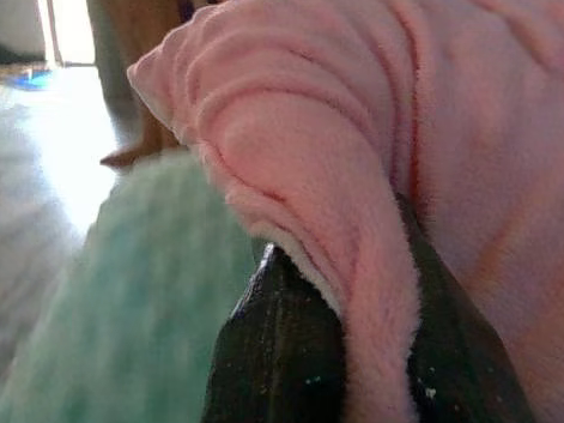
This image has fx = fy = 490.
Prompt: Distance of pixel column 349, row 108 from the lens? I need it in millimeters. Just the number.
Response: 85

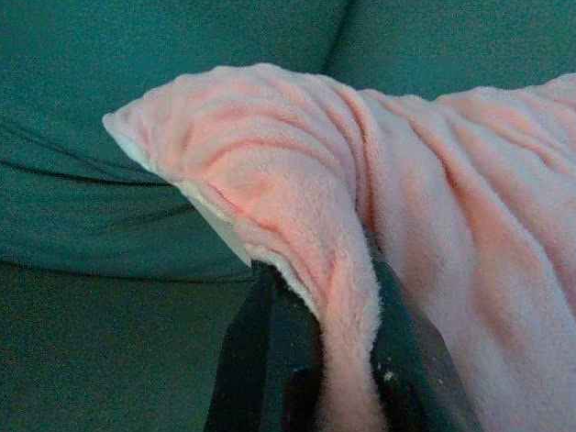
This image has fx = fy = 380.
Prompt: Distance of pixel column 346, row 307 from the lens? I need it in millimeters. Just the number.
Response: 62

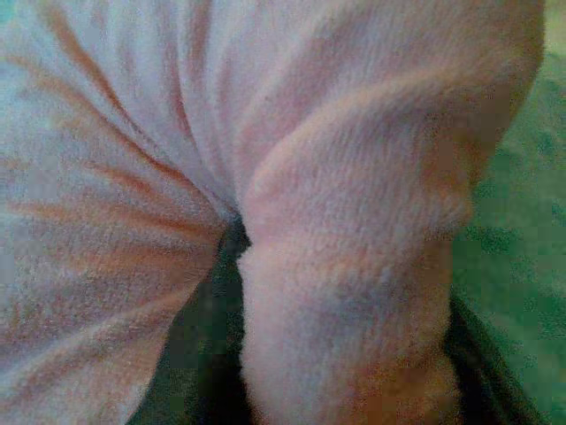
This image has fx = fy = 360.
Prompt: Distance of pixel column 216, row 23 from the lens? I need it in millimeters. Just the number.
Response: 71

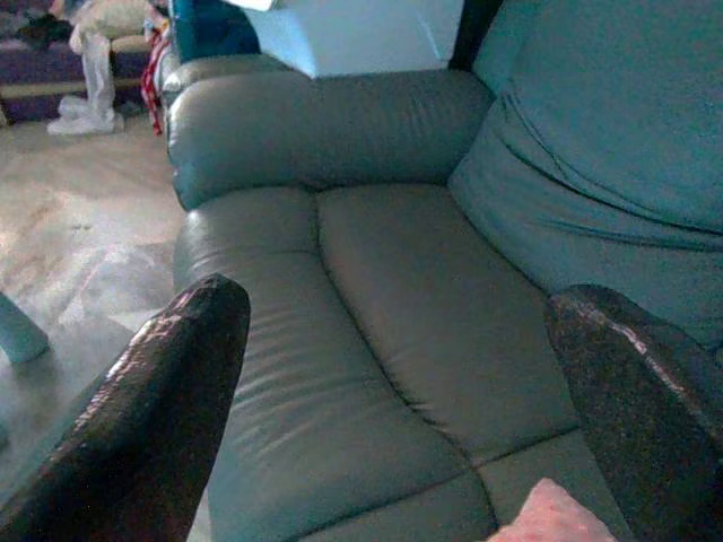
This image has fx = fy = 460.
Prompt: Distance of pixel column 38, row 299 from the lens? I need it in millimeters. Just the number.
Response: 1277

